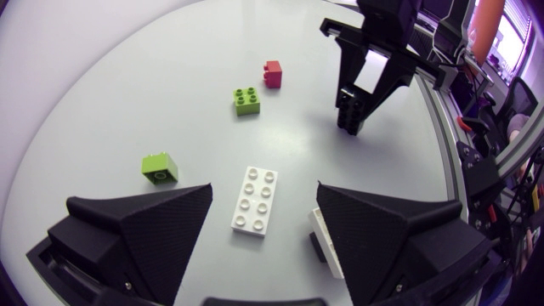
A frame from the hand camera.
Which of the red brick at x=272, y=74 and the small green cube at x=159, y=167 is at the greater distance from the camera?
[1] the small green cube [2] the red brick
2
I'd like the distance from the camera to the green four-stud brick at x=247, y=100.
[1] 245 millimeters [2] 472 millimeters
1
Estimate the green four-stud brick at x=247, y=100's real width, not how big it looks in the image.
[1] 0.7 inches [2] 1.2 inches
2
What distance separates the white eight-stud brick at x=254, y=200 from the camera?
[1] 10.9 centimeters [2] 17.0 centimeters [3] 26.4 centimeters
2
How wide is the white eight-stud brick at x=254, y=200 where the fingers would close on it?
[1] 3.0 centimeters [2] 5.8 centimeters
1
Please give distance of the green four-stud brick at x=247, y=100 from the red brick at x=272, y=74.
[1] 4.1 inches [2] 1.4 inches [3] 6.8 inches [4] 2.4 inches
4
